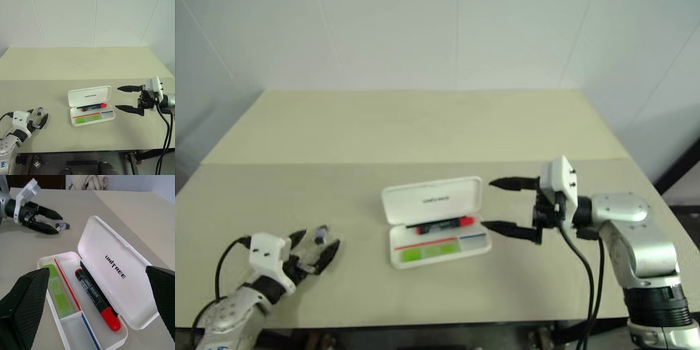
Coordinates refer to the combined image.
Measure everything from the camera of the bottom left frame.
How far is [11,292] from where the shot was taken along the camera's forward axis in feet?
0.21

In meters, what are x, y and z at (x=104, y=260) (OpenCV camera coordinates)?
(0.029, -0.003, 0.248)

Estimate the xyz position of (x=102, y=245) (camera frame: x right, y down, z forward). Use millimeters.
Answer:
(26, -30, 252)

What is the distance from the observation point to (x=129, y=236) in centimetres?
41.9

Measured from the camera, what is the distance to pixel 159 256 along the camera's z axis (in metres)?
0.36

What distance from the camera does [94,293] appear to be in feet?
0.76

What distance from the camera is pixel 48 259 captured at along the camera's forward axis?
0.949 ft

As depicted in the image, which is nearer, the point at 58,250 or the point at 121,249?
the point at 121,249

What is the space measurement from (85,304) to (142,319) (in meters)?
0.09

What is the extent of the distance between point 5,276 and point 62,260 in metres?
0.11

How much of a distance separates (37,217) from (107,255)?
11.55 inches

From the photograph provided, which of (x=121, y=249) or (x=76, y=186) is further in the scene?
(x=76, y=186)

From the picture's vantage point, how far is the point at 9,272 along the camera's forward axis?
270 millimetres

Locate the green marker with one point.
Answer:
(58, 290)

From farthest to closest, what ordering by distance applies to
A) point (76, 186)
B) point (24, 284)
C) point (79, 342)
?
point (76, 186)
point (79, 342)
point (24, 284)

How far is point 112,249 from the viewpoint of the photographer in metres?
0.23

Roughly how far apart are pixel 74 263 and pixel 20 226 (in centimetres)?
20.9

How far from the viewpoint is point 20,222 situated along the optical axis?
35.6cm
